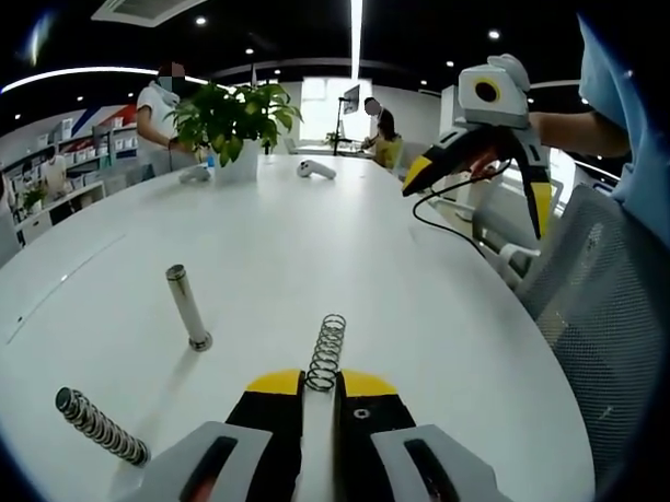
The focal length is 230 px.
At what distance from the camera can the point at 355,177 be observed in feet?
2.520

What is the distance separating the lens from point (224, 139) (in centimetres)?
51.4

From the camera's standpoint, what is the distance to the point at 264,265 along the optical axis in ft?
0.732

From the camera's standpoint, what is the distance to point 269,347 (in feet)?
0.441

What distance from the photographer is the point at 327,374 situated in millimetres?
120

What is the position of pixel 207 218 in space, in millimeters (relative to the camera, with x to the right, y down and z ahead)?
(-212, -58, 343)

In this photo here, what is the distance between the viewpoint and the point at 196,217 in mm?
346

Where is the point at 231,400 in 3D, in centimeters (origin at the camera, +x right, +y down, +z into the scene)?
(-5.5, 8.0, 9.6)

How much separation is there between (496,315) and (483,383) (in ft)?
0.285

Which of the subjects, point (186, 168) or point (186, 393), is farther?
point (186, 168)

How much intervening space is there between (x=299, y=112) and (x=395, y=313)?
70.7 centimetres

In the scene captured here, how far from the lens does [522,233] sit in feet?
2.386

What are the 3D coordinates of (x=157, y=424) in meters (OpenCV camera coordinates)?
(-0.094, 0.091, 0.068)

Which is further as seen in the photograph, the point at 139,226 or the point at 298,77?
the point at 298,77

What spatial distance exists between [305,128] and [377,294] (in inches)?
216.51

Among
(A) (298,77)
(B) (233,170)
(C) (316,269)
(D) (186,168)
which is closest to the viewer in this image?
(C) (316,269)

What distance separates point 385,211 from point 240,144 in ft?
1.421

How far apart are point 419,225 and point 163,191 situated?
0.716m

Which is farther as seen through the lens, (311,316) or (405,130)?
(405,130)

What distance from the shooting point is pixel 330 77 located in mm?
4351

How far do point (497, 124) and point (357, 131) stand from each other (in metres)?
4.979

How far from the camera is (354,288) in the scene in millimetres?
201

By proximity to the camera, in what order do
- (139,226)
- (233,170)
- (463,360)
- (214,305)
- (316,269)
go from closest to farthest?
1. (463,360)
2. (214,305)
3. (316,269)
4. (139,226)
5. (233,170)
